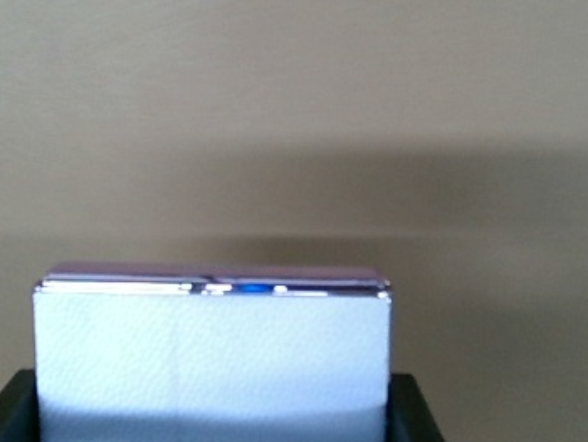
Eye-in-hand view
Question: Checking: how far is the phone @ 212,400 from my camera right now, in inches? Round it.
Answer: Close to 5 in.

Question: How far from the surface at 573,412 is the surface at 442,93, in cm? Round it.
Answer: Just about 13 cm.

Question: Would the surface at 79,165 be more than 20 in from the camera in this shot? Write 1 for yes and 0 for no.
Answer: 0

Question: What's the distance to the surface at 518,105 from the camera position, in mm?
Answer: It's 225 mm away.

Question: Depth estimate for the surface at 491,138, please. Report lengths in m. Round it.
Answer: 0.23 m.

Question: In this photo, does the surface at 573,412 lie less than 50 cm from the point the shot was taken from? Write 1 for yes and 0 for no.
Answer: 1

